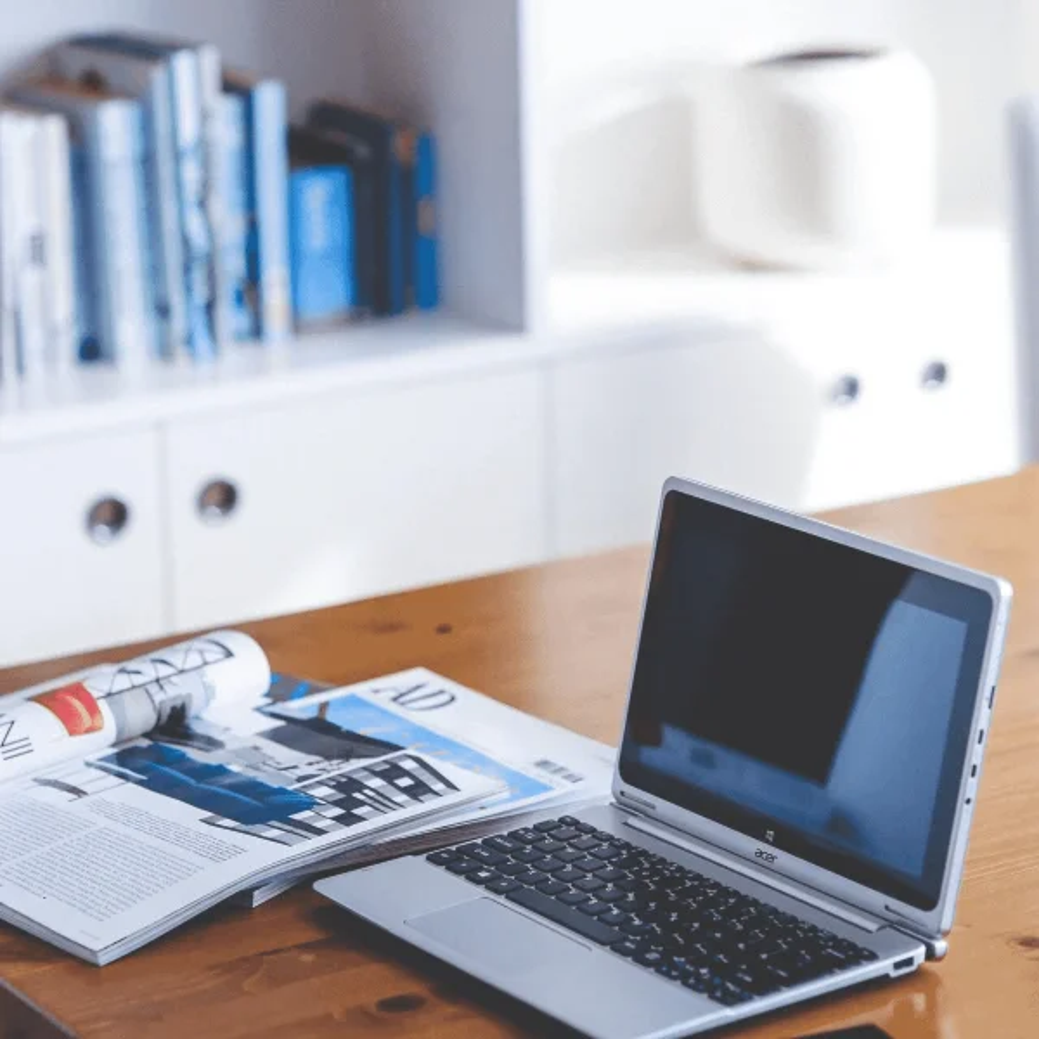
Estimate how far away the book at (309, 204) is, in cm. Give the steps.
Endpoints: (296, 125), (300, 320)
Real size ≈ 25.3 cm
Size in the image = √((300 − 296)² + (320 − 125)²) = 195 px
Focal length ≈ 3350 px
Depth = focal length × real size ÷ size in the image = 3350 × 25.3 ÷ 195 = 434.6 cm
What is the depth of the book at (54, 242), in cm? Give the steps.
Endpoints: (53, 113), (64, 370)
Real size ≈ 30.2 cm
Size in the image = √((64 − 53)² + (370 − 113)²) = 257 px
Depth = focal length × real size ÷ size in the image = 3350 × 30.2 ÷ 257 = 393.7 cm
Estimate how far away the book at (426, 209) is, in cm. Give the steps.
Endpoints: (423, 130), (426, 310)
Real size ≈ 23.4 cm
Size in the image = √((426 − 423)² + (310 − 130)²) = 180 px
Depth = focal length × real size ÷ size in the image = 3350 × 23.4 ÷ 180 = 435.5 cm
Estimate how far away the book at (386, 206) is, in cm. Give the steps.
Endpoints: (326, 98), (406, 309)
Real size ≈ 29.1 cm
Size in the image = √((406 − 326)² + (309 − 98)²) = 226 px
Depth = focal length × real size ÷ size in the image = 3350 × 29.1 ÷ 226 = 431.3 cm
